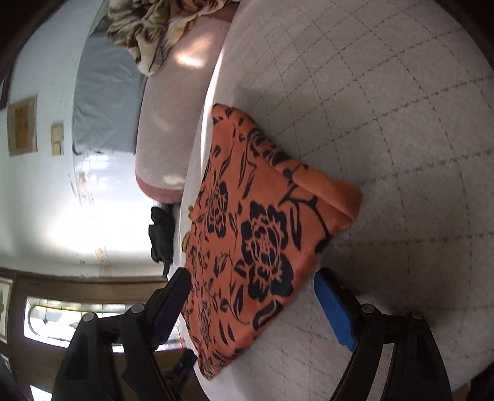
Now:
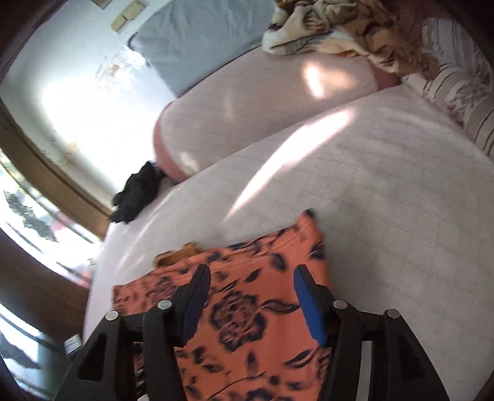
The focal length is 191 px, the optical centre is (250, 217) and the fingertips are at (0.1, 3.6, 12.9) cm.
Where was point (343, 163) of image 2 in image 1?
[227, 74]
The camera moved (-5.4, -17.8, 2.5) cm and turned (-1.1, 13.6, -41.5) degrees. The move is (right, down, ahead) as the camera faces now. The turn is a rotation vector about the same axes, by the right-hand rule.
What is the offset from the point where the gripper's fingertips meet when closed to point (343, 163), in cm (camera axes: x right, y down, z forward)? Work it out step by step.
Match in image 1: (227, 74)
Lens distortion: too large to triangulate
Depth by eye ≈ 26.0 cm
Right of the camera ≈ 14.2 cm
Down from the camera ≈ -8.3 cm
Offset = (right, down, depth) - fingertips = (14.2, -8.3, 26.0) - (0.1, 3.6, 12.9) = (14.1, -11.9, 13.1) cm
Would the fingertips close on that exact spot? no
